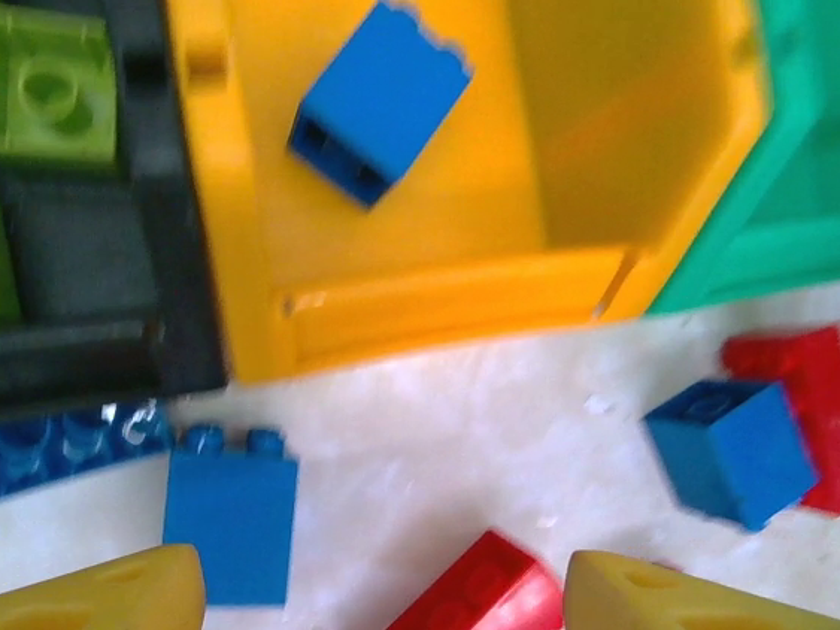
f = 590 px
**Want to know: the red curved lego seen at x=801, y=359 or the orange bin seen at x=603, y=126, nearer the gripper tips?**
orange bin

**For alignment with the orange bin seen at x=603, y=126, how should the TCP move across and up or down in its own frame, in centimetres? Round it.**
right 6, then up 6

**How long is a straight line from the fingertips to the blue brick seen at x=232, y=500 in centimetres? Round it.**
6

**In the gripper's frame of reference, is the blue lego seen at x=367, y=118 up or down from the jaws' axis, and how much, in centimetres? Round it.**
up 6

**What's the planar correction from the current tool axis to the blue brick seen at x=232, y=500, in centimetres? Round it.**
left 4, then down 2

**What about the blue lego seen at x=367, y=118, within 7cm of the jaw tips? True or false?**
False

